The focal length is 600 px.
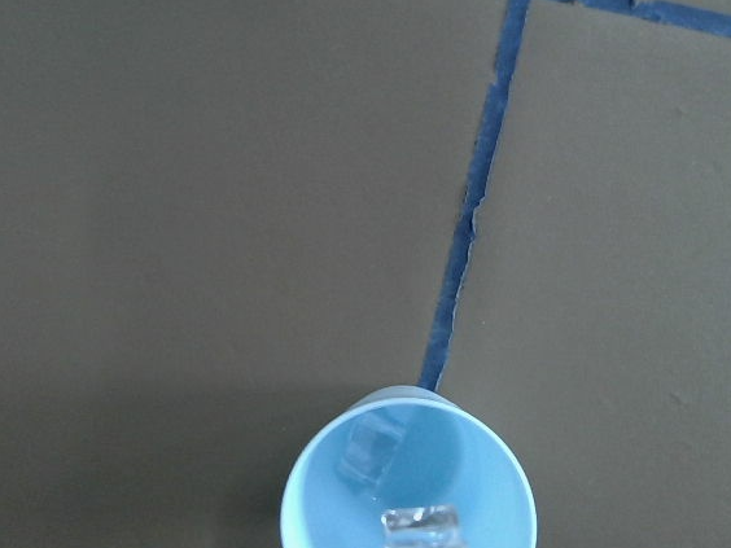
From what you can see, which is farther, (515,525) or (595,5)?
(595,5)

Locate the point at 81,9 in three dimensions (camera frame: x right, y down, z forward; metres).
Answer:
(-0.127, -0.118, 0.269)

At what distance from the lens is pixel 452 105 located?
263 mm

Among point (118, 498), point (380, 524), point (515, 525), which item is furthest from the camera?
point (118, 498)

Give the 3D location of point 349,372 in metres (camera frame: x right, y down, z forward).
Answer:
(-0.007, 0.043, 0.264)

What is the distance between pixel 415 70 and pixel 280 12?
0.213ft

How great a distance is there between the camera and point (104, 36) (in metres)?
0.268

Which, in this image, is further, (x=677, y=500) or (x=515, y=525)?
(x=677, y=500)

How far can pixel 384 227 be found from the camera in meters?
0.264

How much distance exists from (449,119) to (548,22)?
0.199ft

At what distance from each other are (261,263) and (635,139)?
17.3 centimetres

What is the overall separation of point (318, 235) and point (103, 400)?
121 millimetres

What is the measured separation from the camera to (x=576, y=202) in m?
0.261

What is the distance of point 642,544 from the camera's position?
259 mm

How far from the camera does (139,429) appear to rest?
26.7 centimetres

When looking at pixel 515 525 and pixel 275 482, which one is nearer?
pixel 515 525

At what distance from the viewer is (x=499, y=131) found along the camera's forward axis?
26.2 cm

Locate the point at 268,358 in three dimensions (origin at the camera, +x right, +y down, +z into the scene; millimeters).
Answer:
(-43, 37, 265)

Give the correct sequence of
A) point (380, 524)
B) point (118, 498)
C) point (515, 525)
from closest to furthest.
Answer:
point (515, 525)
point (380, 524)
point (118, 498)

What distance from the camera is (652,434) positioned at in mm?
259

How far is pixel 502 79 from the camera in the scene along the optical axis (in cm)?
26.2

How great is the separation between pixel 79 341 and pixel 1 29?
0.475ft

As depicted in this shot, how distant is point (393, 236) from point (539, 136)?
0.254ft
